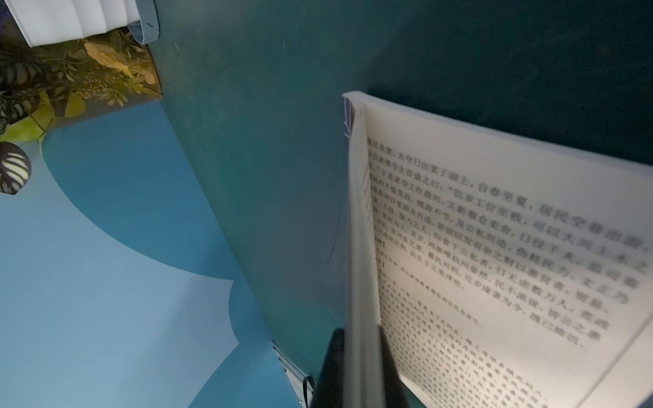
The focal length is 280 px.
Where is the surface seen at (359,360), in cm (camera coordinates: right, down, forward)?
(0.9, 3.9, 7.5)

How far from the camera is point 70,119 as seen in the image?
1.451 ft

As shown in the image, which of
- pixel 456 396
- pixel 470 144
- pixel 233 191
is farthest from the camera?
pixel 233 191

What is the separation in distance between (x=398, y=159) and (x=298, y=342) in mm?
395

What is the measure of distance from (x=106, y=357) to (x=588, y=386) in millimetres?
693

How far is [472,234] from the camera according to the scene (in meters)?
0.106

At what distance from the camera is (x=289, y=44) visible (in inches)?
6.31

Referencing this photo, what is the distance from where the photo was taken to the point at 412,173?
0.115 metres

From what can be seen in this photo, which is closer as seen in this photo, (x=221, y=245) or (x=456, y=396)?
(x=456, y=396)

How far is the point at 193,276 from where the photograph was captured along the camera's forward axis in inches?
23.51

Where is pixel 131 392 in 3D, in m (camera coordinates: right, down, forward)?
(-0.362, 0.327, 0.557)

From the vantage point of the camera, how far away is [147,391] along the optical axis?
0.568m

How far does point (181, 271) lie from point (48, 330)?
0.204m

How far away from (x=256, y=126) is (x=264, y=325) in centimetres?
53.5

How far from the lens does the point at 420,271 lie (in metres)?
0.137

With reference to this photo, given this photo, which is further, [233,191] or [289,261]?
[233,191]

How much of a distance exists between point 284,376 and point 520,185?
722 mm

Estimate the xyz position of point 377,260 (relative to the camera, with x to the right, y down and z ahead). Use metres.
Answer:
(0.030, 0.030, 0.159)

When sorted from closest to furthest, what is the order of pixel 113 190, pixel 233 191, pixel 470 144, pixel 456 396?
pixel 470 144 < pixel 456 396 < pixel 233 191 < pixel 113 190

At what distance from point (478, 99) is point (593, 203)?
1.75 inches

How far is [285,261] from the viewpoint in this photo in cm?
32.7

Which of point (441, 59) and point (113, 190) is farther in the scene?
point (113, 190)

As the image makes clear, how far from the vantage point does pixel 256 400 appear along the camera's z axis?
25.61 inches
